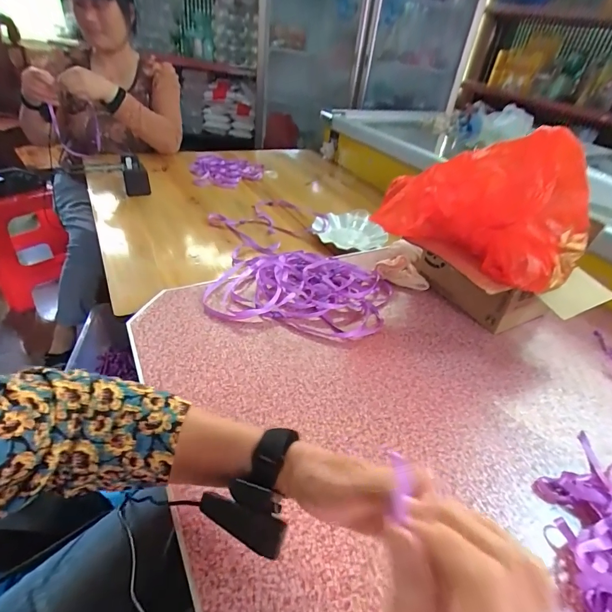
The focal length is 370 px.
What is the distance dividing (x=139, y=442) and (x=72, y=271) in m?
1.27

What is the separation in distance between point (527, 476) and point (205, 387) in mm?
399

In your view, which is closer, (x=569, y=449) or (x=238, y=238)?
(x=569, y=449)

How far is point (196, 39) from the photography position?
7.218 ft

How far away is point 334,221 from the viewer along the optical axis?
0.92m

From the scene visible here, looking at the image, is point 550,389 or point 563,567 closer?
point 563,567

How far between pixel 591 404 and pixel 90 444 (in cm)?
62.1

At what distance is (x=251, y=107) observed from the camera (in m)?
2.08

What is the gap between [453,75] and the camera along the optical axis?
1734 mm

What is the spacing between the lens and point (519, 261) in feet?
1.72

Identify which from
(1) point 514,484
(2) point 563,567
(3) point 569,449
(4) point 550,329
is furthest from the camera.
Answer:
(4) point 550,329

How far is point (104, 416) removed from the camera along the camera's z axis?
1.023ft

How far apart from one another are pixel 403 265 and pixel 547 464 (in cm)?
39.0

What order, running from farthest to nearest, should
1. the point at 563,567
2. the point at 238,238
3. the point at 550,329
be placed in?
1. the point at 238,238
2. the point at 550,329
3. the point at 563,567

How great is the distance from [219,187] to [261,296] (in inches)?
21.02

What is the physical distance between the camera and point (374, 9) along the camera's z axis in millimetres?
1352

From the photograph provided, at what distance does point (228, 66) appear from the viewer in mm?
1925

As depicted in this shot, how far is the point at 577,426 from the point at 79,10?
6.126 ft

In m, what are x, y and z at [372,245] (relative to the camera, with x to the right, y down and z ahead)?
(0.156, -0.143, 0.859)

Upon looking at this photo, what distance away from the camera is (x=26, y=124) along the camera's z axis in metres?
1.26

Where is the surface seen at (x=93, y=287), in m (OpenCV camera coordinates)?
(-0.795, -0.069, 1.366)

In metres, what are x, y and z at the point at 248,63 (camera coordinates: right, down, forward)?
(-0.323, -1.376, 2.075)

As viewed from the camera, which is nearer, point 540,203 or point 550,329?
point 540,203
